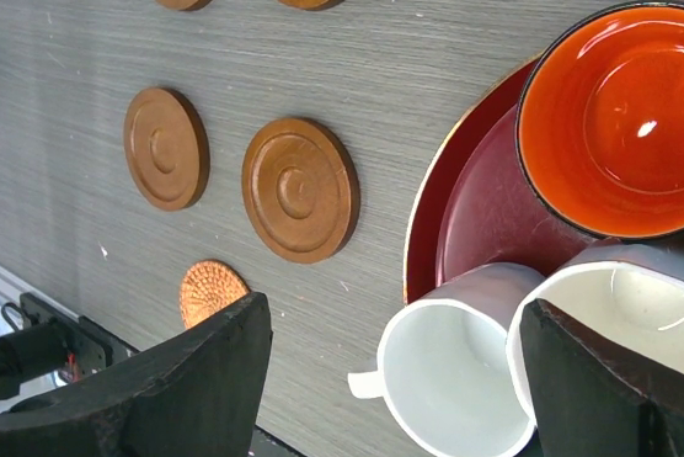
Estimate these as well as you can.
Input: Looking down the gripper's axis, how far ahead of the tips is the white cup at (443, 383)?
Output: Approximately 5.0 cm.
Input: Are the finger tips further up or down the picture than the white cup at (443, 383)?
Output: Up.
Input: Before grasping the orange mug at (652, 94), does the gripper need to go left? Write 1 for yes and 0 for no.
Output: 0
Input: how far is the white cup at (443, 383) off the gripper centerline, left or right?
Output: 2.4 cm right.
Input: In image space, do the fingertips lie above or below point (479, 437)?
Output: Above.
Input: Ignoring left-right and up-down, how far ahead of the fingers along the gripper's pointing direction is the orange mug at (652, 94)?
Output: Approximately 14.0 cm.
